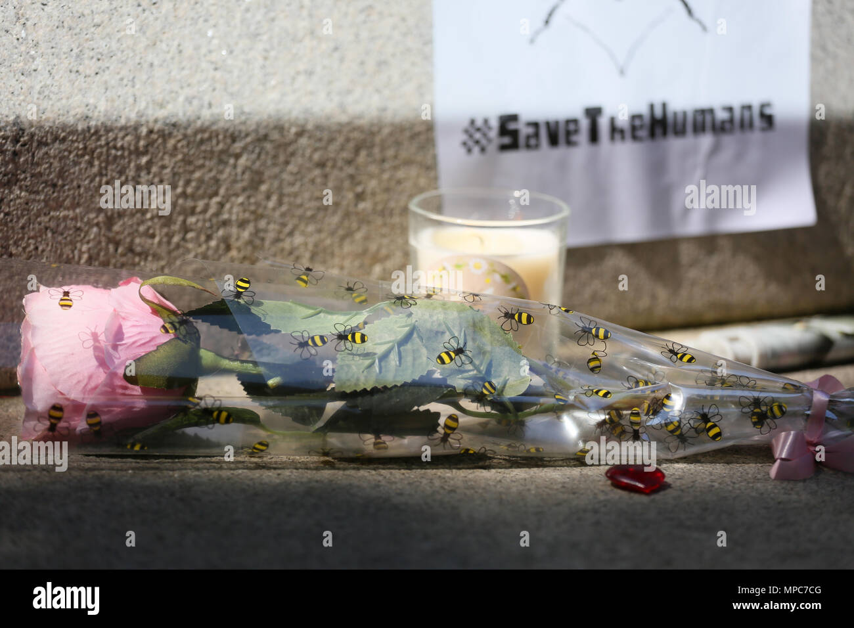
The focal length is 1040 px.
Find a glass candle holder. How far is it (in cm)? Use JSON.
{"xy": [489, 241], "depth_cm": 46.2}
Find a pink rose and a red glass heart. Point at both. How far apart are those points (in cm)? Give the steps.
Pink rose: at (90, 360), depth: about 37.8 cm
Red glass heart: at (635, 477), depth: about 39.2 cm
Offset across the image: about 20.7 cm
Depth offset = 39.2 - 37.8 = 1.4 cm
Distance = sqrt(offset across the image^2 + depth offset^2) = sqrt(20.7^2 + 1.4^2) = 20.7 cm
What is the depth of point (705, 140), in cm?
55.0
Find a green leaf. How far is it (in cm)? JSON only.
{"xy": [426, 344], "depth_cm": 39.3}
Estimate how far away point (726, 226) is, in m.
0.571
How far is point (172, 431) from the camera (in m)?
0.393
